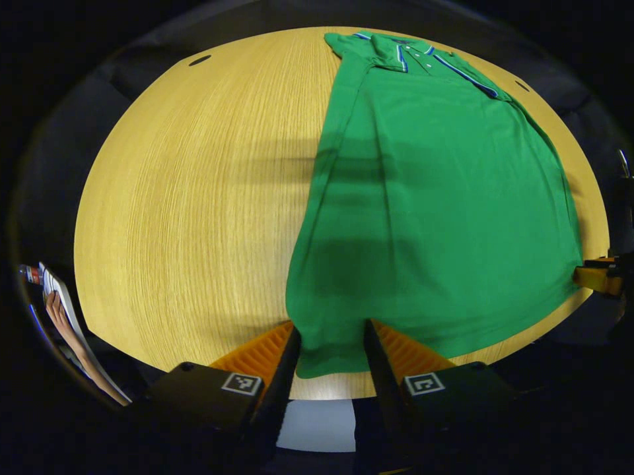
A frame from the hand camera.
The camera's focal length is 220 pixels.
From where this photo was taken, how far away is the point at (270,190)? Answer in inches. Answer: I'd estimate 6.6 in.
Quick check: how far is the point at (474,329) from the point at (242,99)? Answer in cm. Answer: It comes to 37.5 cm.
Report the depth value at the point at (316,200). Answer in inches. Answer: Roughly 6.6 in from the viewpoint.
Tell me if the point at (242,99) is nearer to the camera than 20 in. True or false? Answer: true
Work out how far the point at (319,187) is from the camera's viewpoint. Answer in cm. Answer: About 16.8 cm.
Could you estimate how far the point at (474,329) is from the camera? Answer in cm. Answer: I'd say 14.3 cm.
